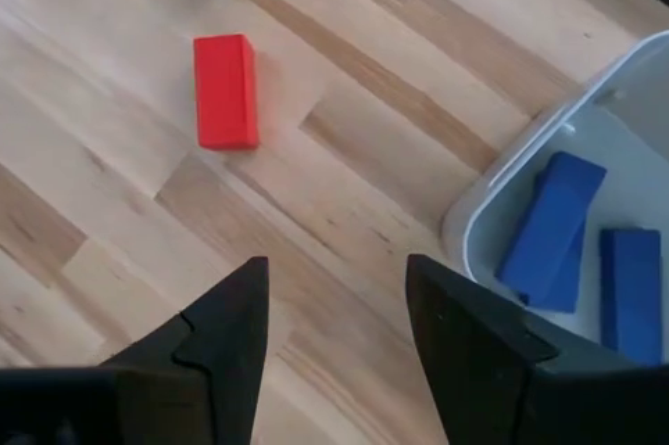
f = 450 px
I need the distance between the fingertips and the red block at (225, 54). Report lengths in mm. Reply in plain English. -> 177 mm.
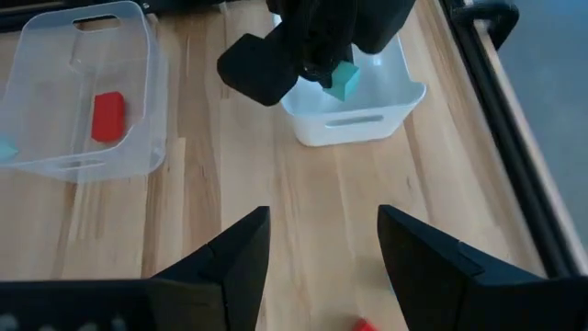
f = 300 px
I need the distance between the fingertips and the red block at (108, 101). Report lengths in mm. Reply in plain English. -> 383 mm.
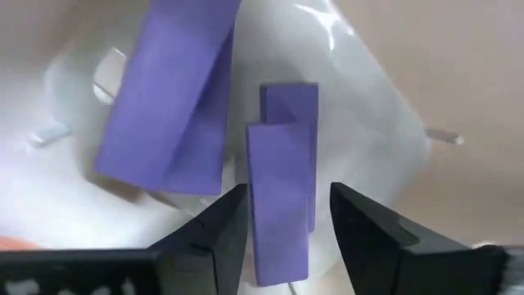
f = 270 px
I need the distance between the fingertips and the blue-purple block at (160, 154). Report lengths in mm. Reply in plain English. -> 54 mm.
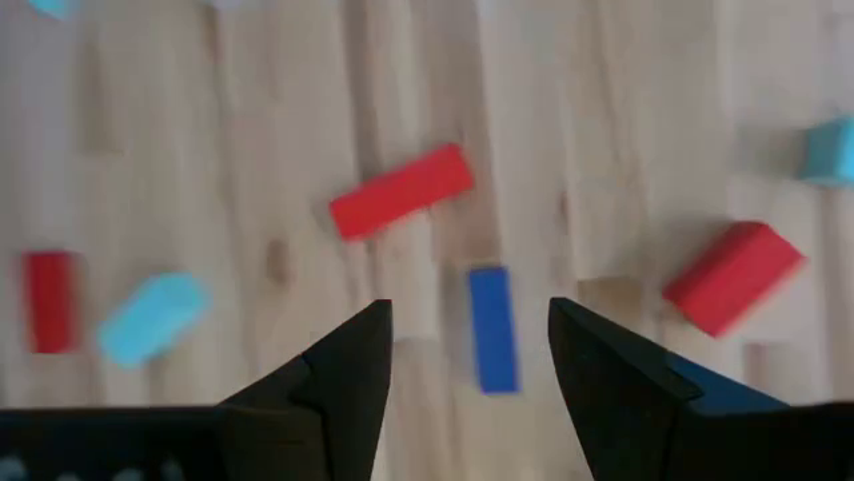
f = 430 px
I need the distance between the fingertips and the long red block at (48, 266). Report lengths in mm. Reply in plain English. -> 372 mm.
